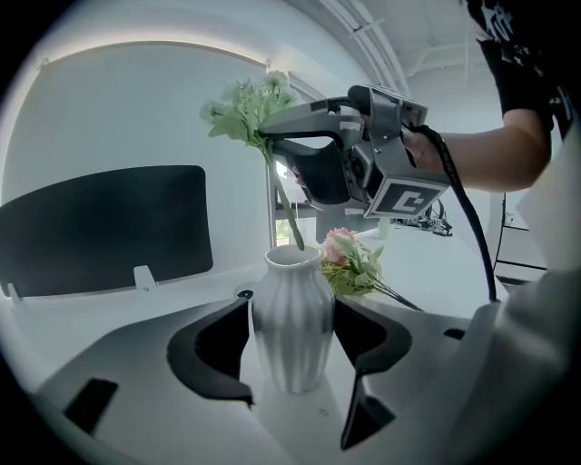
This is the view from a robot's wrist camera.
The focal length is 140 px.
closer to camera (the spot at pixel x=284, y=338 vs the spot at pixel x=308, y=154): The spot at pixel x=284, y=338.
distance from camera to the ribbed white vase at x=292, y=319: 72 millimeters.
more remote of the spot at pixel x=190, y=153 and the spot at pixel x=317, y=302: The spot at pixel x=190, y=153.
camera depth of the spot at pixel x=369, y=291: 202 millimeters.
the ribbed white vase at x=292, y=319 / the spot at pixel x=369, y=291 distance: 192 millimeters.
